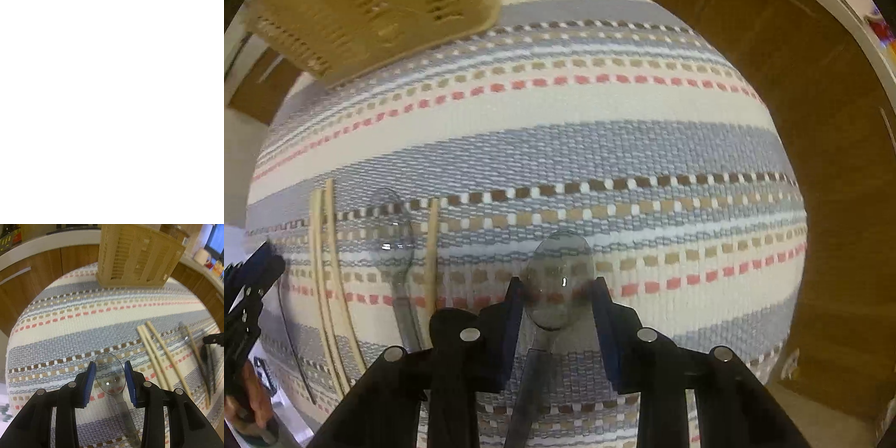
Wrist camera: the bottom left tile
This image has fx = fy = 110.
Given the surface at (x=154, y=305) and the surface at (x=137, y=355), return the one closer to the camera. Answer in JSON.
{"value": "surface at (x=137, y=355)"}

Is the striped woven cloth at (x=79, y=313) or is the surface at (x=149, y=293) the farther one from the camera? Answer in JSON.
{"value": "surface at (x=149, y=293)"}

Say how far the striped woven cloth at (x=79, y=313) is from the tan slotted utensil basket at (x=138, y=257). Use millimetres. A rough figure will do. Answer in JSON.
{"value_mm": 149}

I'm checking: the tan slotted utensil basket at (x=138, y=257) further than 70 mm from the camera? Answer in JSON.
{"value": true}

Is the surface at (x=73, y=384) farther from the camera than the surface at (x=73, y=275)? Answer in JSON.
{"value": false}

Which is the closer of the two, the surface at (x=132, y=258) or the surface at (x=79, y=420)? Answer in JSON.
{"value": "surface at (x=79, y=420)"}

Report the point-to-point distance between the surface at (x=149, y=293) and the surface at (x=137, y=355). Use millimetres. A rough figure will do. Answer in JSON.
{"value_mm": 158}

